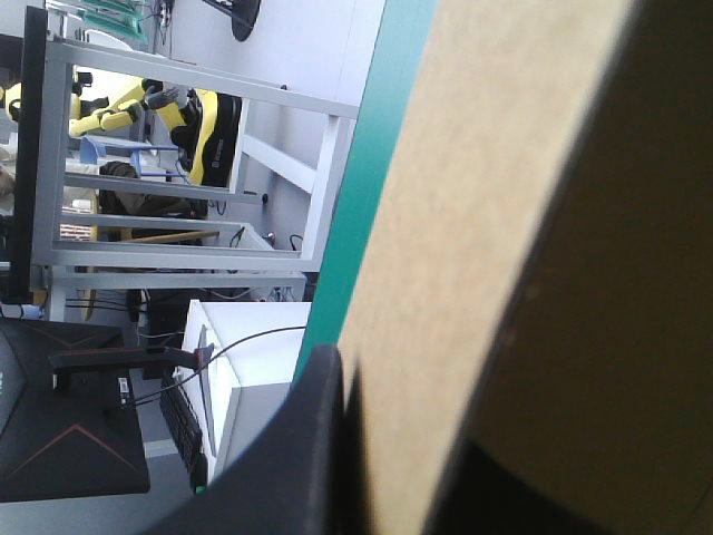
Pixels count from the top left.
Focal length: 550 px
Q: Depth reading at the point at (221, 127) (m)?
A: 3.15 m
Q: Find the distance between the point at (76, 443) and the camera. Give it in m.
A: 1.27 m
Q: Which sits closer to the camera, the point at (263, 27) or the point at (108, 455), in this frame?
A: the point at (108, 455)
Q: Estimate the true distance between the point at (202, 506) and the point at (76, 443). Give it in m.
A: 1.42 m
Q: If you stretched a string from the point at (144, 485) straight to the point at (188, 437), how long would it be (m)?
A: 0.42 m
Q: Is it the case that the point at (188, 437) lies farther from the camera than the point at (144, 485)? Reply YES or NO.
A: YES
